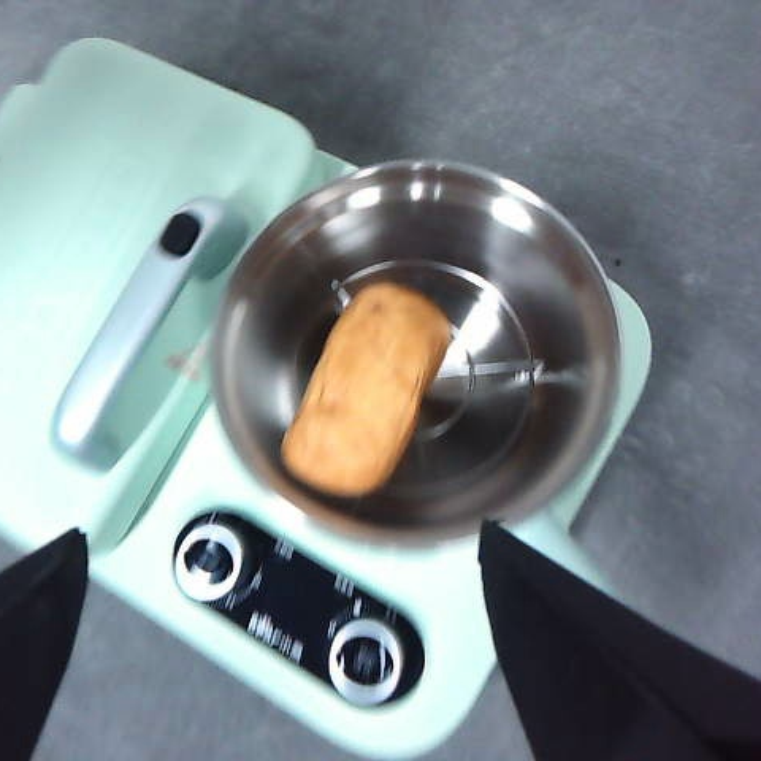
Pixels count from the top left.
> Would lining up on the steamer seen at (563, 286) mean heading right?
Yes.
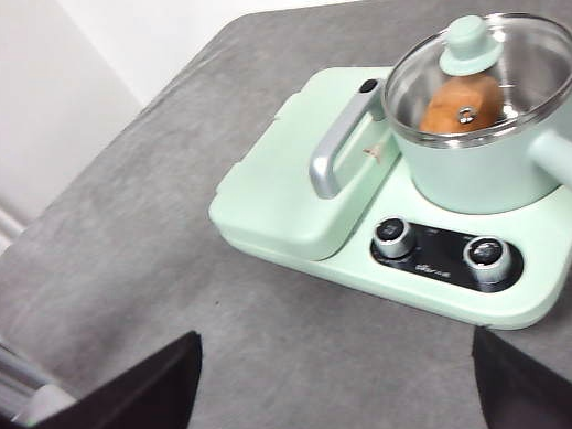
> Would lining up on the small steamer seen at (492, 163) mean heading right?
Yes.
